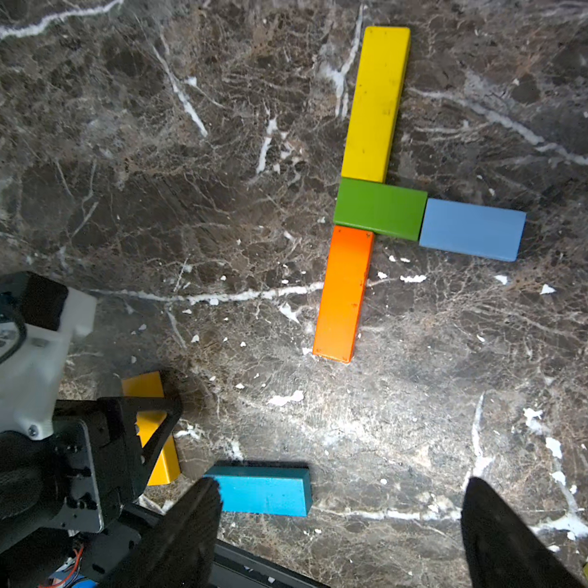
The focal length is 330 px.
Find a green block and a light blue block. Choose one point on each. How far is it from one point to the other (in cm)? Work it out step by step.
Green block: pixel (383, 209), depth ≈ 22.1 cm
Light blue block: pixel (471, 229), depth ≈ 20.9 cm
Offset across the image ≈ 5.6 cm
Depth offset = 22.1 - 20.9 = 1.2 cm
Straight-line distance = sqrt(offset across the image^2 + depth offset^2) = sqrt(5.6^2 + 1.2^2) = 5.7 cm
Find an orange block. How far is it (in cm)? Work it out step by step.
Location: (350, 248)
Opposite edges: (331, 359), (354, 229)
Apparent size = sqrt((354 - 331)^2 + (359 - 229)^2) = 132 px
Actual size ≈ 8.8 cm
Distance = focal length * actual size / apparent size = 330 * 8.8 / 132 = 22.0 cm
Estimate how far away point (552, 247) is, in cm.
21.2
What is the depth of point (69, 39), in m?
0.289
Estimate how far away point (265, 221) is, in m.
0.259
